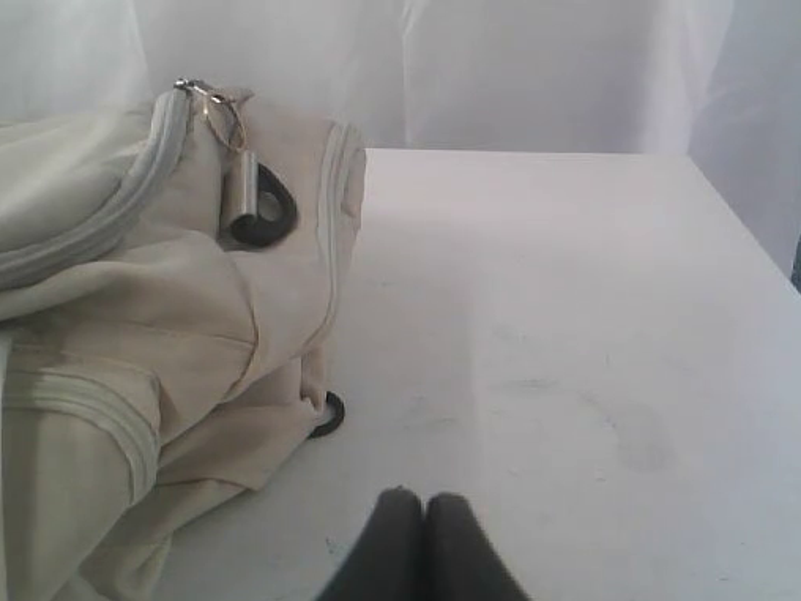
<question>How far is the bag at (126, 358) from where the fingertips are? Tell me briefly.</question>
<answer>Looks like 15.2 cm.</answer>
